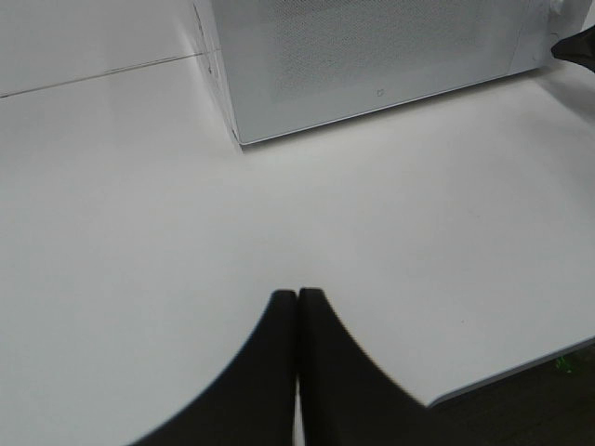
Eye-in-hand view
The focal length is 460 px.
* **point (462, 240) distance from lens:** 434 mm.
* **point (407, 343) distance from lens:** 371 mm.
* **point (234, 370) distance from lens:** 80 mm.
